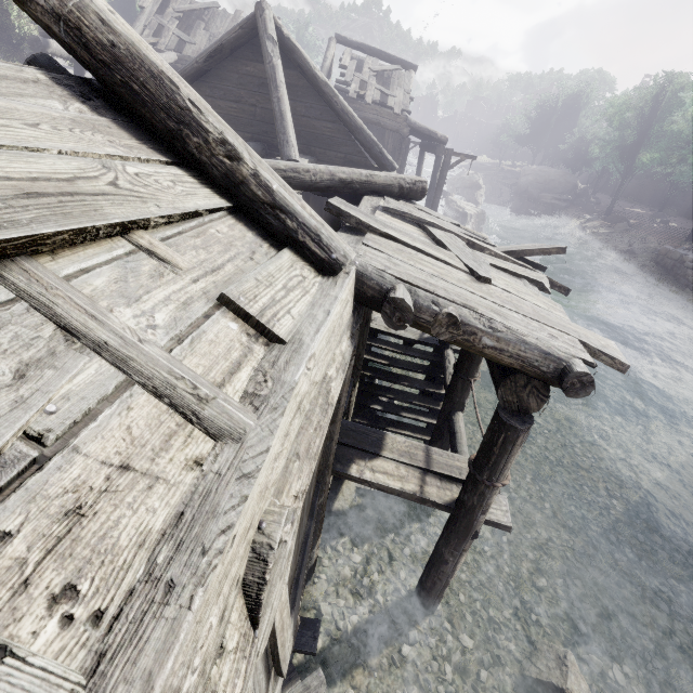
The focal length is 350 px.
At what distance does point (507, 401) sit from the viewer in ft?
12.7

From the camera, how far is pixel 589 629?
6.33 metres

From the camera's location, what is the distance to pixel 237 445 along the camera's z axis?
1.38 meters

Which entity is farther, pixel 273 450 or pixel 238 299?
pixel 238 299

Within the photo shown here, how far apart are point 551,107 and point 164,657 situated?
6554cm

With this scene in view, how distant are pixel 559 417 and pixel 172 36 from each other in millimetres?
24427

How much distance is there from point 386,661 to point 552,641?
10.2ft

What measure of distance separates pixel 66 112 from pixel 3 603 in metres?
2.46

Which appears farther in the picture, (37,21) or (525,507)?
(525,507)

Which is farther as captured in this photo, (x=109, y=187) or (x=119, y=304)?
(x=109, y=187)

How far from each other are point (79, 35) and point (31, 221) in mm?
1968

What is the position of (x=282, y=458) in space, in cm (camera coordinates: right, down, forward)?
(-32, 55, 171)

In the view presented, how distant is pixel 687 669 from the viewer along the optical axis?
607 centimetres

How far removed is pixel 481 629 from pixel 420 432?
11.7ft

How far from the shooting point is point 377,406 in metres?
8.09

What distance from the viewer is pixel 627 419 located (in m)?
11.7

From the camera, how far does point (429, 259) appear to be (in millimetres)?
4070

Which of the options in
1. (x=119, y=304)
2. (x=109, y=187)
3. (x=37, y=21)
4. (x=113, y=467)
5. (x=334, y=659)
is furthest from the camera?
(x=334, y=659)

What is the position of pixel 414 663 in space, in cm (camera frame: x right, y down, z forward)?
(106, 495, 541)

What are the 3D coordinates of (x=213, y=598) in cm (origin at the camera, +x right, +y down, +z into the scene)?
(-40, 77, 106)

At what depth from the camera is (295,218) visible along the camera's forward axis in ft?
8.79

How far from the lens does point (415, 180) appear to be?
6.63 meters

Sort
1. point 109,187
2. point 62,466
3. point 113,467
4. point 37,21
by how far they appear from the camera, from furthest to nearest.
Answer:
point 37,21 > point 109,187 > point 113,467 > point 62,466
